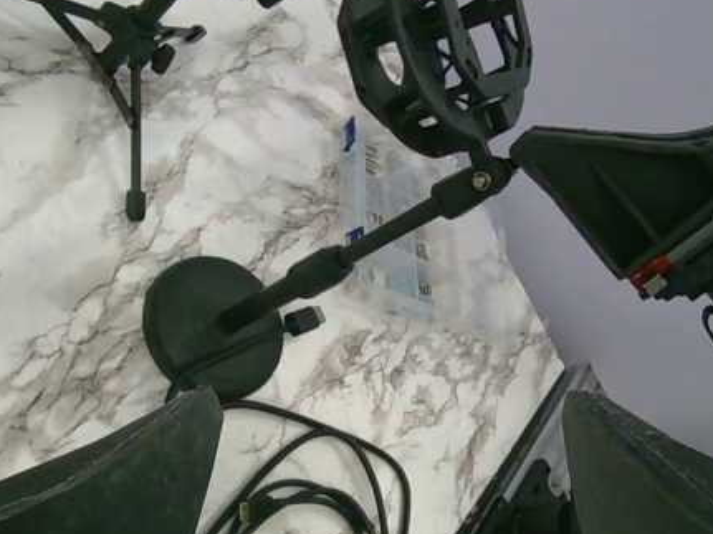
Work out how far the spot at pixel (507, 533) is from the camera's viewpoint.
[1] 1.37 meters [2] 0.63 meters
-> 2
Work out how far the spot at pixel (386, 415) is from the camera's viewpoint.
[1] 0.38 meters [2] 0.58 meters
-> 2
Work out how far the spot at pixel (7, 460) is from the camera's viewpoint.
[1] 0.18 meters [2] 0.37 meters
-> 2
